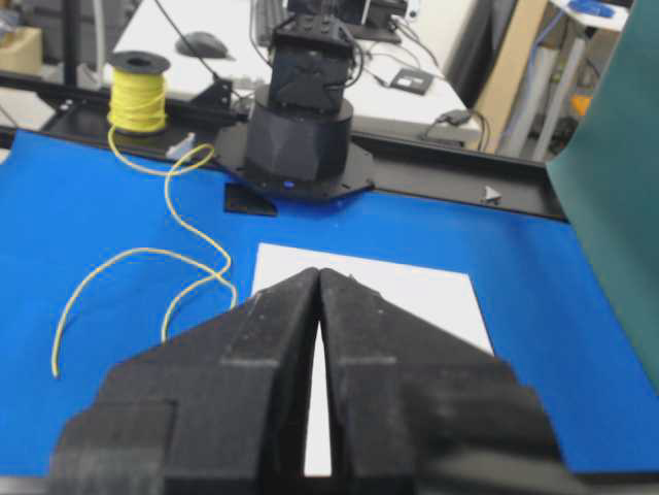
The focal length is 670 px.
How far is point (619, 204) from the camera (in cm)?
57.8
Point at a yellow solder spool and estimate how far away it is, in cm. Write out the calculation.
Location: (139, 91)
Edges: (137, 135), (140, 51)
Size in pixels = √((140 - 137)² + (135 - 51)²) = 84 px
Physical size ≈ 9.2 cm
Distance = focal length × physical size / size in pixels = 670 × 9.2 / 84 = 73.4 cm
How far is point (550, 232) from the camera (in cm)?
71.0
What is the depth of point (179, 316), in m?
0.474
